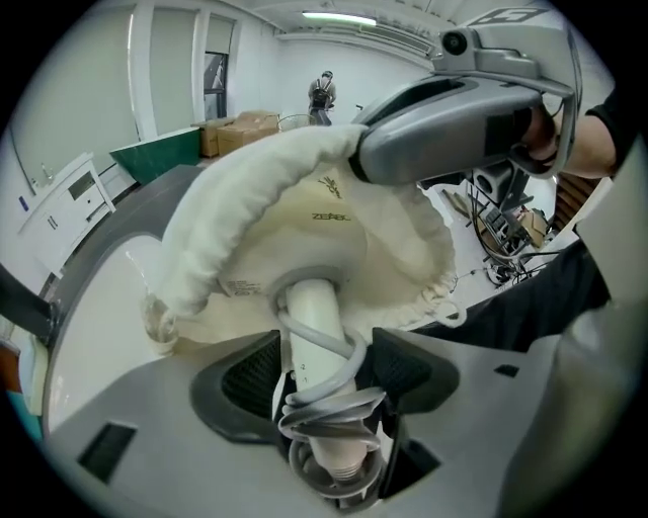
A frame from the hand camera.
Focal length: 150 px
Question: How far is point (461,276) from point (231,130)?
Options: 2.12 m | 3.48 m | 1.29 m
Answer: 3.48 m

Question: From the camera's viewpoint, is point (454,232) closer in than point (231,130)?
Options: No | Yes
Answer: No

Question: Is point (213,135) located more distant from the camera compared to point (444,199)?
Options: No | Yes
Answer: No

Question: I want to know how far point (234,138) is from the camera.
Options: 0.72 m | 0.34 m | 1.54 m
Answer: 1.54 m

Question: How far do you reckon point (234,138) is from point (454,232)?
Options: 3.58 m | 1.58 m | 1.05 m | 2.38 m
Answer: 3.58 m

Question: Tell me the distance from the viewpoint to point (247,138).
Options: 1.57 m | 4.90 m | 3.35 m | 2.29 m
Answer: 1.57 m

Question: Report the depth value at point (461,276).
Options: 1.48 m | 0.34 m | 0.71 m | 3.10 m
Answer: 1.48 m

